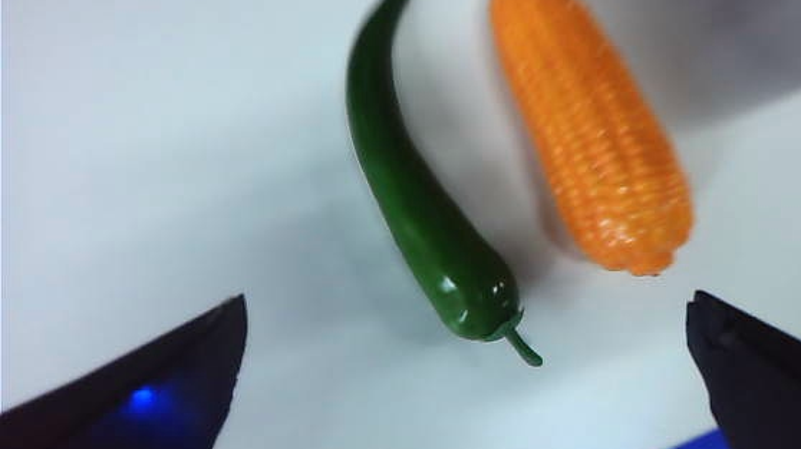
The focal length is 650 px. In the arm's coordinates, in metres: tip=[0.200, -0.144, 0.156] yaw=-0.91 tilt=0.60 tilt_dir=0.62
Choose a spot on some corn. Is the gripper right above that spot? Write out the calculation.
Corn: pixel (589, 119)
Spot straight below the gripper: (463, 327)
Offset right in the picture ~ 0.043 m
Offset up in the picture ~ 0.069 m
Picture right, in the arm's axes = (cos(yaw), sin(yaw)) = (cos(-0.91), sin(-0.91)) = (0.614, -0.790)
Picture up, in the arm's axes = (-sin(yaw), cos(yaw)) = (0.790, 0.614)
Move = offset right * picture right + offset up * picture up = 0.043 * (0.614, -0.790) + 0.069 * (0.790, 0.614) = (0.081, 0.008) m
Goal = tip + move = (0.200, -0.144) + (0.081, 0.008) = (0.281, -0.136) m
Distance to move = sqrt(0.081**2 + 0.008**2) = 0.081 m
Lined up (within 0.02 m)? 0.081 >= 0.02, so no
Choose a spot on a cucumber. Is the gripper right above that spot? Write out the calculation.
Cucumber: pixel (418, 185)
Spot straight below the gripper: (463, 327)
Offset right in the picture ~ -0.016 m
Offset up in the picture ~ 0.051 m
Picture right, in the arm's axes = (cos(yaw), sin(yaw)) = (cos(-0.91), sin(-0.91)) = (0.614, -0.790)
Picture up, in the arm's axes = (-sin(yaw), cos(yaw)) = (0.790, 0.614)
Move = offset right * picture right + offset up * picture up = -0.016 * (0.614, -0.790) + 0.051 * (0.790, 0.614) = (0.030, 0.044) m
Goal = tip + move = (0.200, -0.144) + (0.030, 0.044) = (0.230, -0.100) m
Distance to move = sqrt(0.030**2 + 0.044**2) = 0.053 m
Lined up (within 0.02 m)? 0.053 >= 0.02, so no
